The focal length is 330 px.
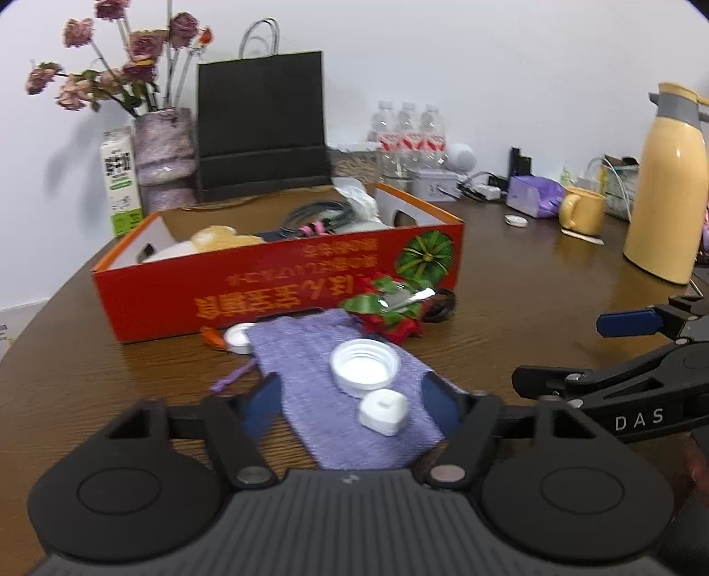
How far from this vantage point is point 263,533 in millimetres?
42

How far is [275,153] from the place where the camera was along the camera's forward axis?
58.8cm

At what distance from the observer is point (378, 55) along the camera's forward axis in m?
0.628

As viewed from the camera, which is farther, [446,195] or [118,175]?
[446,195]

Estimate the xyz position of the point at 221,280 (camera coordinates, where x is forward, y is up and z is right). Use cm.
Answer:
(24.1, 1.2, -10.0)

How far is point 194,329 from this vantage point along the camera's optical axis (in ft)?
0.836

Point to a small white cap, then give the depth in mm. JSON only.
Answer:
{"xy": [383, 411], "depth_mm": 171}

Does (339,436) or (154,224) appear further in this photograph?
(154,224)

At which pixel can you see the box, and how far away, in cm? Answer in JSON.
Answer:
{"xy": [274, 288], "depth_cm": 25.8}

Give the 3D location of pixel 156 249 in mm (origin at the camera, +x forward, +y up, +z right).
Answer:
(353, 57, -240)

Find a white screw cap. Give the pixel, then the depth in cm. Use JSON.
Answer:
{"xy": [364, 367], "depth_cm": 19.8}

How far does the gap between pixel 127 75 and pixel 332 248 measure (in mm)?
512

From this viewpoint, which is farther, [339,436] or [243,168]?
[243,168]

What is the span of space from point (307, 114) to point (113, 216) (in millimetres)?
452

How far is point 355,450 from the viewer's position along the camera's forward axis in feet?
0.521

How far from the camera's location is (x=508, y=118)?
2.526 ft

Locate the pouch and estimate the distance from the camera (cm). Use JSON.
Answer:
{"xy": [336, 398], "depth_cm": 19.0}

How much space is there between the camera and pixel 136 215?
0.577 m

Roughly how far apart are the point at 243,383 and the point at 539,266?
36.5 centimetres

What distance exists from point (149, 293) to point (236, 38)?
0.653 meters

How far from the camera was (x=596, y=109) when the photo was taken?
804 millimetres
